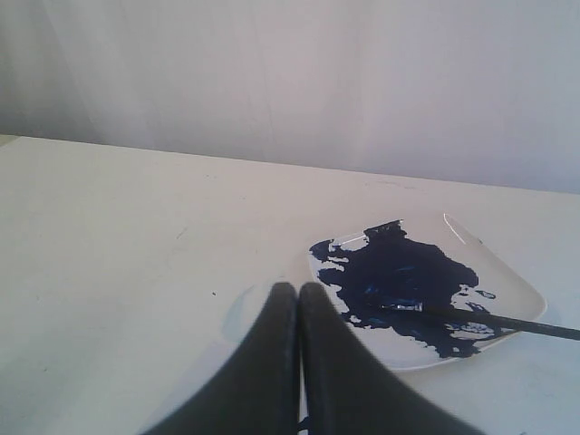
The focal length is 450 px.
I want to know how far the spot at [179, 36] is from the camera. 93.6 cm, roughly.
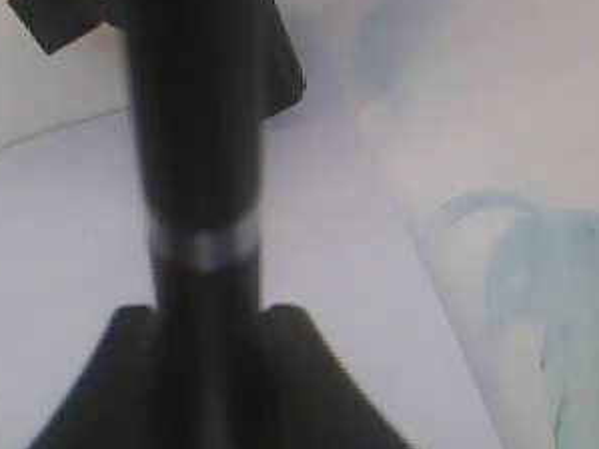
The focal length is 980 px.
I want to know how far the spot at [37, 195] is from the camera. 36.8 cm, roughly.
